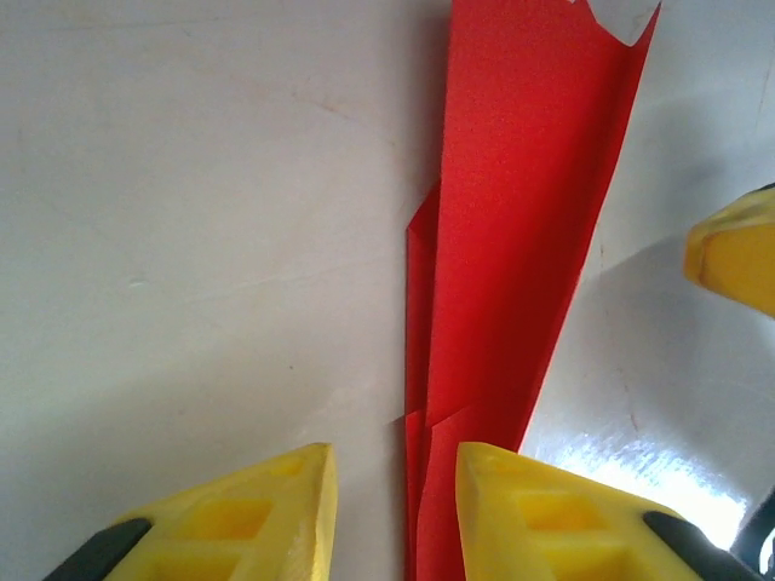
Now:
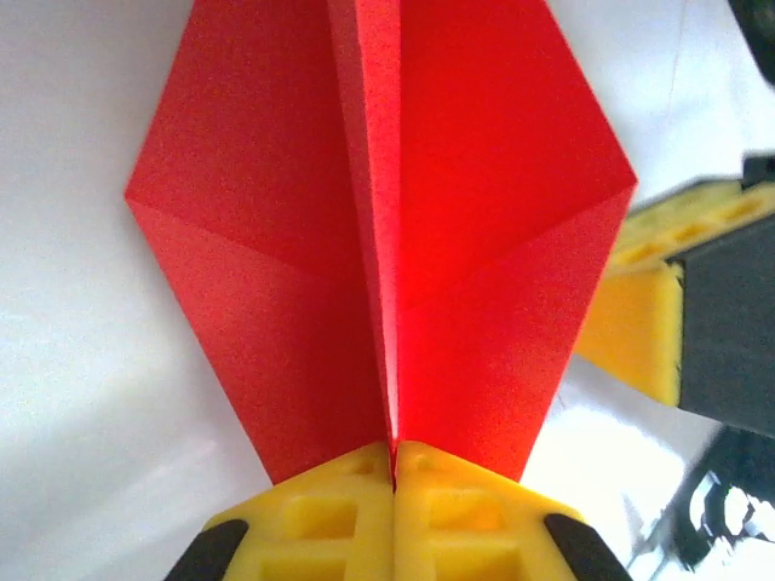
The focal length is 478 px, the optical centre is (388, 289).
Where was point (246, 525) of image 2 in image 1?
on the gripper
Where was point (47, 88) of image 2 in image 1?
[183, 58]
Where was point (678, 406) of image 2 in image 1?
out of view
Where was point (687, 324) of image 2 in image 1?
out of view
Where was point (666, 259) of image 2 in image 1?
out of view
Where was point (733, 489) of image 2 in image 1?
out of view
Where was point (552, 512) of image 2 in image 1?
on the gripper
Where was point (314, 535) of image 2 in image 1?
on the gripper
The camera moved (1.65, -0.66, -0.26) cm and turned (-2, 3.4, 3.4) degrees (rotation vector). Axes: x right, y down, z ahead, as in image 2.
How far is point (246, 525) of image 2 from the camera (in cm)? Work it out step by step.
Same point in image 1: it moves with the camera, so can't triangulate
Depth by eye: about 6.2 cm
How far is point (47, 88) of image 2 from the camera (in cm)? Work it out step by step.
Same point in image 1: (183, 58)
Lens distortion: small
With the camera's turn undone = (183, 58) rotated by (2, -3.4, -3.4) degrees = (130, 44)
Disparity in x = 130 - 47 = 83 px
Pixels from centre = 130 - 388 = -258 px
Depth = (focal length * move right - pixels from centre * move ahead) / disparity = (478 * 1.65 - (-258) * (-0.26)) / 83 = (788.7 - 67.08) / 83 = 721.62 / 83 = 8.7 cm
